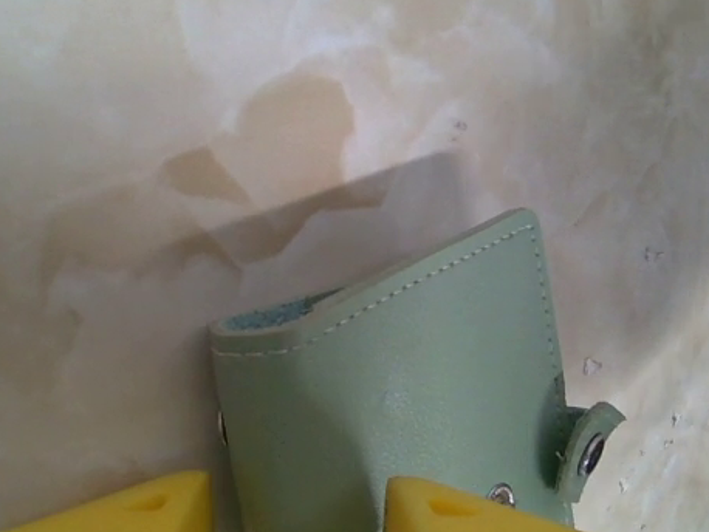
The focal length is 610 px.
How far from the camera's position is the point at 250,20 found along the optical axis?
0.10 meters

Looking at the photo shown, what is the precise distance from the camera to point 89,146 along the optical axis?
0.255ft

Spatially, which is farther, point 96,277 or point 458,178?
point 458,178

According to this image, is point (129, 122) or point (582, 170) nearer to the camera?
point (129, 122)

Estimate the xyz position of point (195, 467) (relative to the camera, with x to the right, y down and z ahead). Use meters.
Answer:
(-0.025, 0.032, 0.092)

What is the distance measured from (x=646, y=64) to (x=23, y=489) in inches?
8.16

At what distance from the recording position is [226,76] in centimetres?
9.2

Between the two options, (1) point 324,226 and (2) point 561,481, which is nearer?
(1) point 324,226

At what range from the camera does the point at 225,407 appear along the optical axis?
0.09 meters

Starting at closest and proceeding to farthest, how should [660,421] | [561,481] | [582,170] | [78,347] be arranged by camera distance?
[78,347], [561,481], [582,170], [660,421]

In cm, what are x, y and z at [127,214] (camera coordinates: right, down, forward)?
(-3.2, -0.7, 8.2)

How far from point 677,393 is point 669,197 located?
77 mm

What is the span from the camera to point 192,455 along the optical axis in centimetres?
9.2

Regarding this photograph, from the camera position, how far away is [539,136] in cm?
15.9

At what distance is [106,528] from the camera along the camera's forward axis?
0.07m

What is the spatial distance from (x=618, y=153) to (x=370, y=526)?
14.4 cm

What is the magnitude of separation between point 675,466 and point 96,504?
242 mm

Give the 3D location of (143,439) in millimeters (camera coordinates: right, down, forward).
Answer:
(-31, 25, 86)

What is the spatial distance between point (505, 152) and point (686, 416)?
168 mm

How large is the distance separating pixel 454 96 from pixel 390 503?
85 mm

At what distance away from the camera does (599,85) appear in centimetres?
18.0

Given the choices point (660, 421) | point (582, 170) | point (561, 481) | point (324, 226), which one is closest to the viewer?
point (324, 226)

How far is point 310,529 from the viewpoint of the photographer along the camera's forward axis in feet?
0.29
